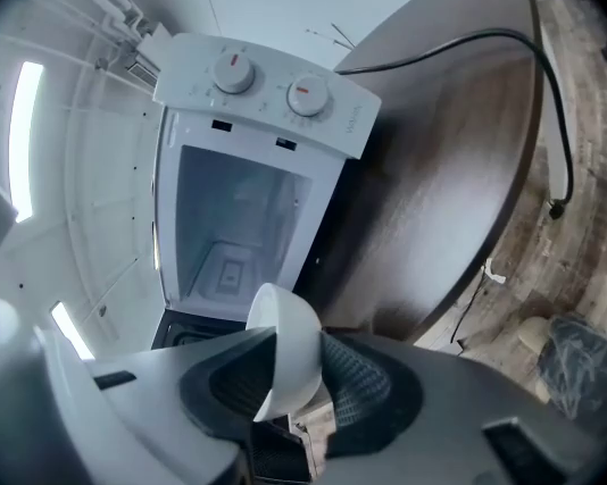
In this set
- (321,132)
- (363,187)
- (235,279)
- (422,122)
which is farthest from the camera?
(235,279)

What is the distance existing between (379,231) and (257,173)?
0.40 metres

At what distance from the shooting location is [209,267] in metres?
0.41

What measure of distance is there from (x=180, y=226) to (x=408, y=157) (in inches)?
11.74

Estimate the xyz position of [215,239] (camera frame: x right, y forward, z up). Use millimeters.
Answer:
(-271, 493, 11)

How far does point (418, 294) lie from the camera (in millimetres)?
107

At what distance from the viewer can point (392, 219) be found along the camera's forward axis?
143 mm

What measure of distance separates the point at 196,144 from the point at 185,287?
0.875ft

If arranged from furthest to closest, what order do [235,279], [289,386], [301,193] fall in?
[235,279] > [301,193] > [289,386]

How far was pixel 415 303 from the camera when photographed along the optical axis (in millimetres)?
108

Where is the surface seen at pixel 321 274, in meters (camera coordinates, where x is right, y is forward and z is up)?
(0.026, 0.251, -0.047)

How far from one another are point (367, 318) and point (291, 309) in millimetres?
85

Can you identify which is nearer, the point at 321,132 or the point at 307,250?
the point at 321,132

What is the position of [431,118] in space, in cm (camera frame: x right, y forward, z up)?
(11.0, 10.8, 10.6)

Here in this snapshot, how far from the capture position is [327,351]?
0.10 meters

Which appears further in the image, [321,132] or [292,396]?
[321,132]

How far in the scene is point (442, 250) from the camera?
0.10 m

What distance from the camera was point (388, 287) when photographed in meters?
0.14

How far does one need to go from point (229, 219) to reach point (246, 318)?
0.31 m

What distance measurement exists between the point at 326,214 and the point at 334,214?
2.7 cm

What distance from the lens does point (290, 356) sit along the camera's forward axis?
9.2 centimetres

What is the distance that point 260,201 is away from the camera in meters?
0.49
